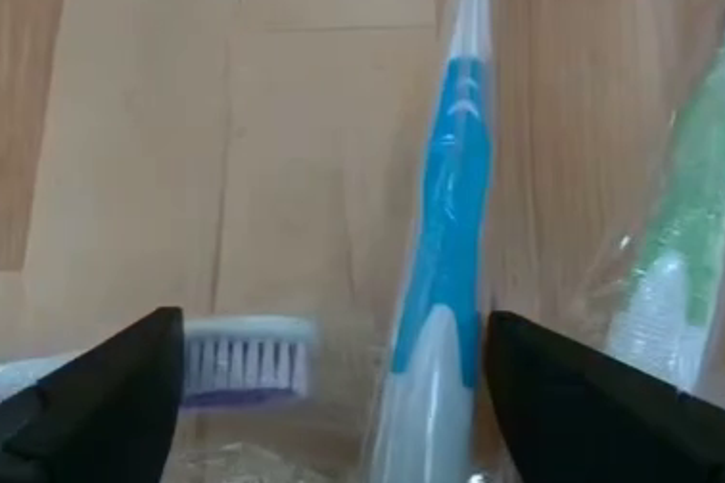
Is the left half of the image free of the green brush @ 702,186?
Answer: Yes
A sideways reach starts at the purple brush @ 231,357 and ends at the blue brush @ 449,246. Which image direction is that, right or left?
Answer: Right
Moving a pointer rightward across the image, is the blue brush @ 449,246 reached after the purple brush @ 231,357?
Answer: Yes
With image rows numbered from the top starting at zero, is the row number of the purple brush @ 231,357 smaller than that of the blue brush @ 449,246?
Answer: No
